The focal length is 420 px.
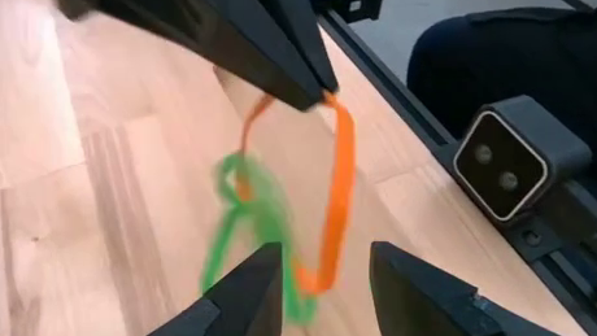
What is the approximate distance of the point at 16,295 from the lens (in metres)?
0.188

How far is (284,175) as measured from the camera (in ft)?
0.770

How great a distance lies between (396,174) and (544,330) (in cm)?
17.6

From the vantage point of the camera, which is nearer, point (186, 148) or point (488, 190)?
point (488, 190)

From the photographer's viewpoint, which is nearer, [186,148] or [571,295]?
[571,295]

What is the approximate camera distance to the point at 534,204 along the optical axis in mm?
190

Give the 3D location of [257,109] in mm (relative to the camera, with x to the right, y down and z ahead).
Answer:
(-25, -36, 261)

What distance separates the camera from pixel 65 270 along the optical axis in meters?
0.197

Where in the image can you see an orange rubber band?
(339, 179)

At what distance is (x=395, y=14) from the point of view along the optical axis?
174.3 cm

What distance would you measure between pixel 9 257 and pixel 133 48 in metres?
0.170

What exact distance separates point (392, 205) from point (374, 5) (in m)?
0.472

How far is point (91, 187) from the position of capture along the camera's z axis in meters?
0.228

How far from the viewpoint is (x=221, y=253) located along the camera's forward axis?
20.4 cm

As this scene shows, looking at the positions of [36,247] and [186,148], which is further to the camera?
[186,148]

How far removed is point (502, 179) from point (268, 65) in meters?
0.135

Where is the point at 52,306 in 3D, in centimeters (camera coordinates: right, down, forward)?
(-11.3, 6.4, 18.5)

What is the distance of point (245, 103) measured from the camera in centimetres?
27.1
